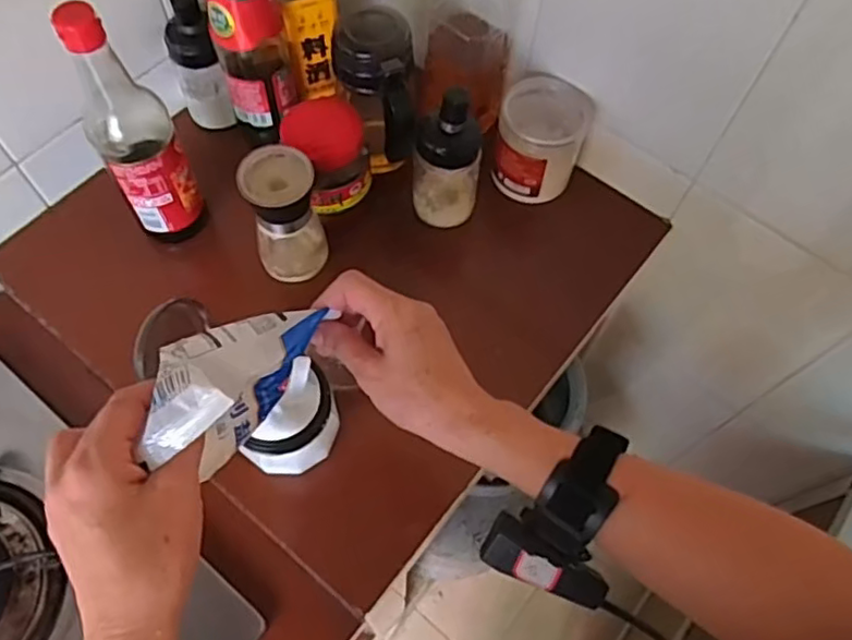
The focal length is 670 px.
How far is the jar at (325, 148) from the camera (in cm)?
62.8
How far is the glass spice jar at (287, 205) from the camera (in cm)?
60.2
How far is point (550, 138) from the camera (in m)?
0.643
